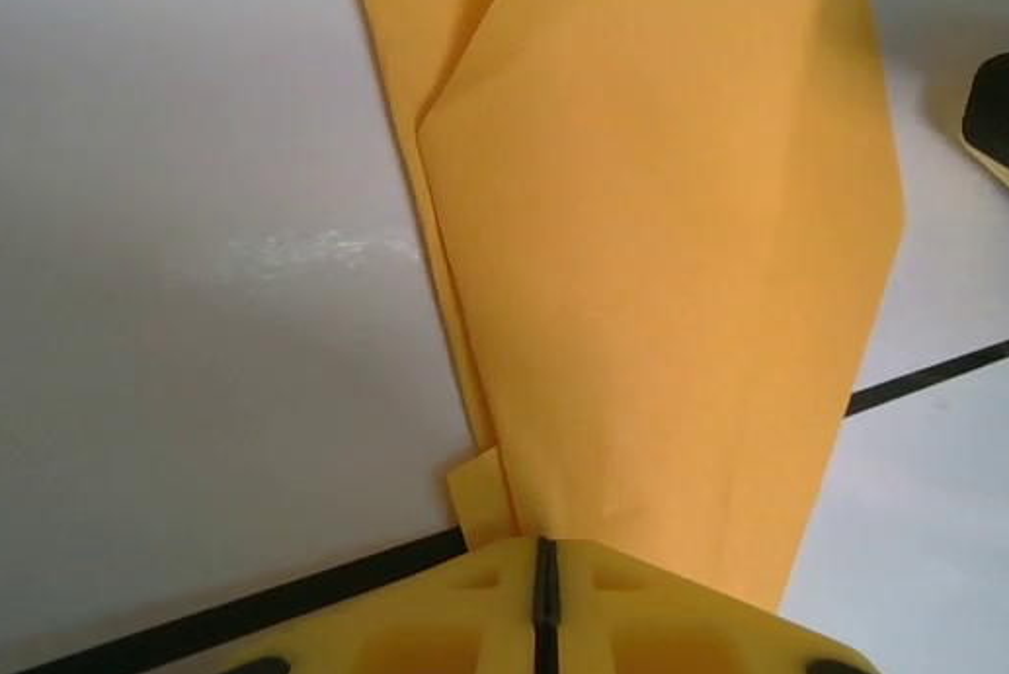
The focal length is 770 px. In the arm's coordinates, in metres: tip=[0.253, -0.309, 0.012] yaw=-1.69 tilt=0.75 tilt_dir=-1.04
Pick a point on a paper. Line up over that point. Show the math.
Paper: at (678, 210)
Spot straight below the gripper: (524, 562)
Gap right in the picture ≈ 0.024 m
Gap up in the picture ≈ 0.045 m
Picture right, in the arm's axes = (cos(yaw), sin(yaw)) = (cos(-1.69), sin(-1.69)) = (-0.119, -0.993)
Picture up, in the arm's axes = (-sin(yaw), cos(yaw)) = (0.993, -0.119)
Move = gap right × picture right + gap up × picture up = 0.024 × (-0.119, -0.993) + 0.045 × (0.993, -0.119) = (0.042, -0.029) m
Target = tip + move = (0.253, -0.309) + (0.042, -0.029) = (0.295, -0.338) m
Length of the move = √(0.042² + (-0.029)²) = 0.051 m
Lined up before the move (within 0.02 m)? 0.051 ≥ 0.02, so no
